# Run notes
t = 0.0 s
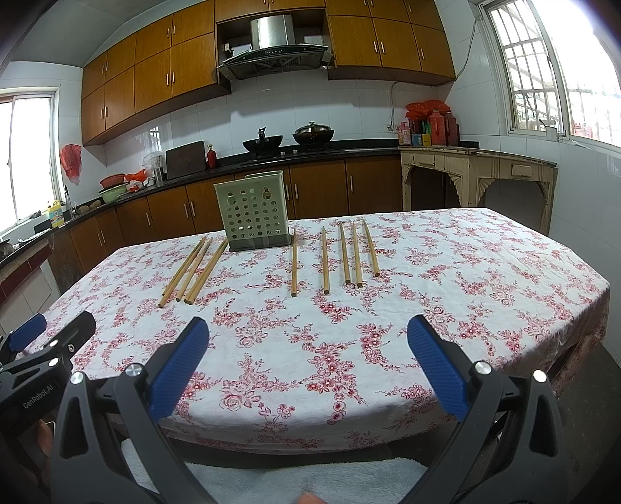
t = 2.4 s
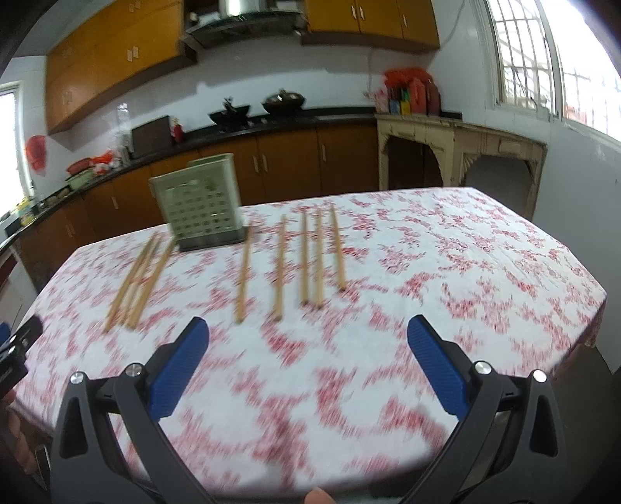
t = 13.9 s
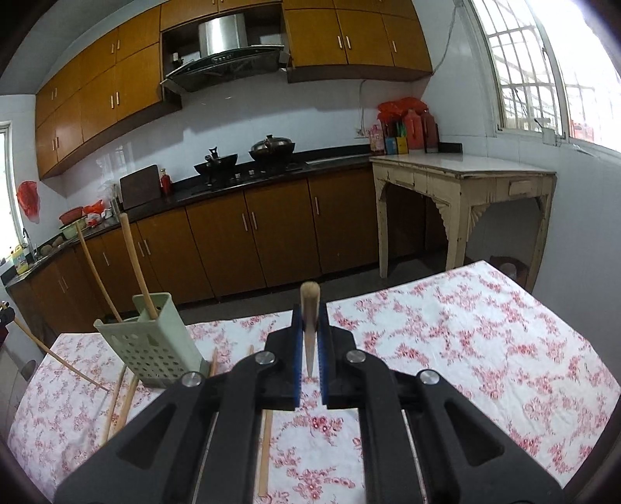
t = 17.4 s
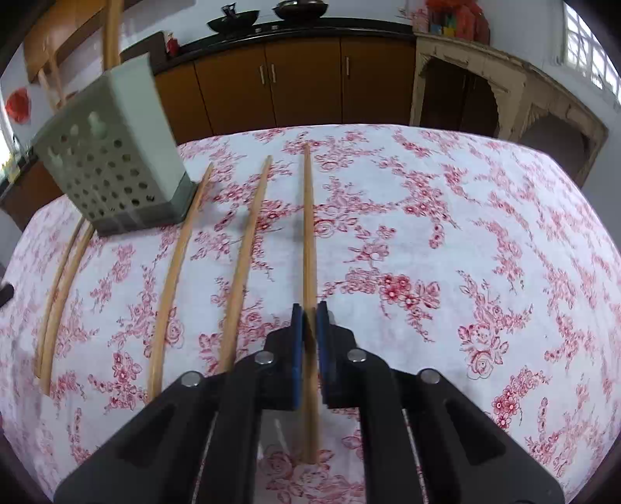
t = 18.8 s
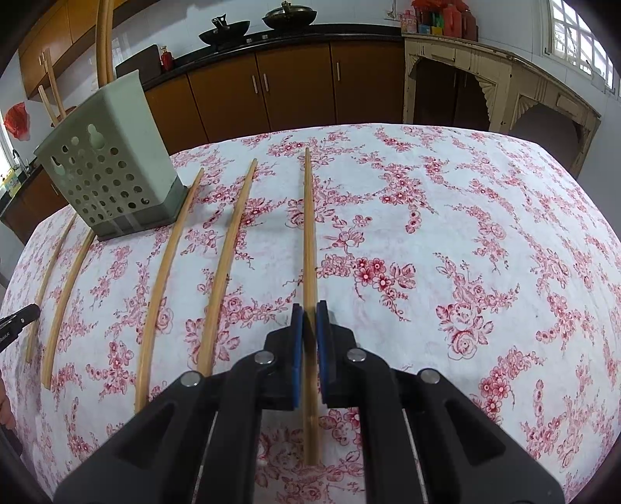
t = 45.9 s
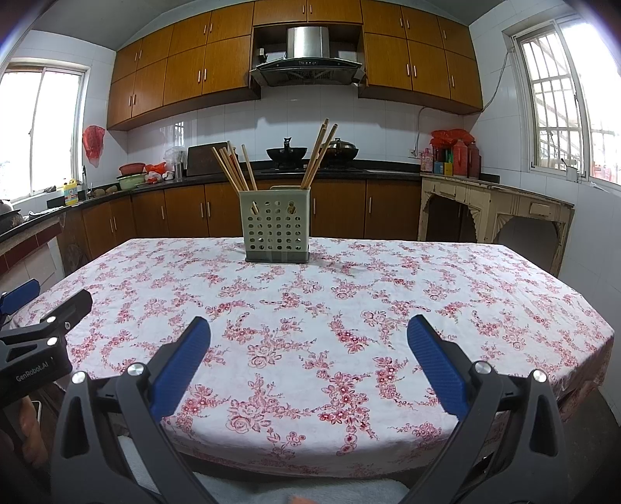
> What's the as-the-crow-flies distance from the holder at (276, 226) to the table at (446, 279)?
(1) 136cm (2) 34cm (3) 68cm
2
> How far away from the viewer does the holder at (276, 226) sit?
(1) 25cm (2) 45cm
2
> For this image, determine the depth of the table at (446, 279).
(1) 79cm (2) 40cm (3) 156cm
2
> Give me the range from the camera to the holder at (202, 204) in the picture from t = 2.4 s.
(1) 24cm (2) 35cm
2
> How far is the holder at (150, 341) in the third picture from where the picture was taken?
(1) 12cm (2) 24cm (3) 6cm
2
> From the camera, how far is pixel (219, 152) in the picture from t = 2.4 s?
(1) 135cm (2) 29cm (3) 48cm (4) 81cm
1
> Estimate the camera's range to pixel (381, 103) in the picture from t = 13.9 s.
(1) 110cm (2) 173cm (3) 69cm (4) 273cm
2
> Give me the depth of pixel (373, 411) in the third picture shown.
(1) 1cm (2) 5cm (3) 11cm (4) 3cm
2
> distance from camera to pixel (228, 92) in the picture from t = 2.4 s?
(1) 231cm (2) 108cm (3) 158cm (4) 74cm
3
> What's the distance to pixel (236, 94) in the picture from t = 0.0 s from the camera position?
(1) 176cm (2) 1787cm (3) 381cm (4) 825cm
1
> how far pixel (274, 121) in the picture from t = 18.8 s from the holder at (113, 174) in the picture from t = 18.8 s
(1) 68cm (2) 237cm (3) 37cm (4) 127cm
4
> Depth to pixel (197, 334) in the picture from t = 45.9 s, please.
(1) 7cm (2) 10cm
2
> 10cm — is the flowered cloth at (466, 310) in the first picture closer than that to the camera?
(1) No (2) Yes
1
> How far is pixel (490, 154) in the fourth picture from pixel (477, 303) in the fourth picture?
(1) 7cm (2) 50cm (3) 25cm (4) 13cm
3
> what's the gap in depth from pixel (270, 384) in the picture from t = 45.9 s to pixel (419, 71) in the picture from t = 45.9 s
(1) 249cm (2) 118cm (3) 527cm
2
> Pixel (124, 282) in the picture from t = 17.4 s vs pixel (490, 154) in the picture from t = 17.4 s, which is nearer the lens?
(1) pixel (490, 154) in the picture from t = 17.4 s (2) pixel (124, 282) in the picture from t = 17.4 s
2
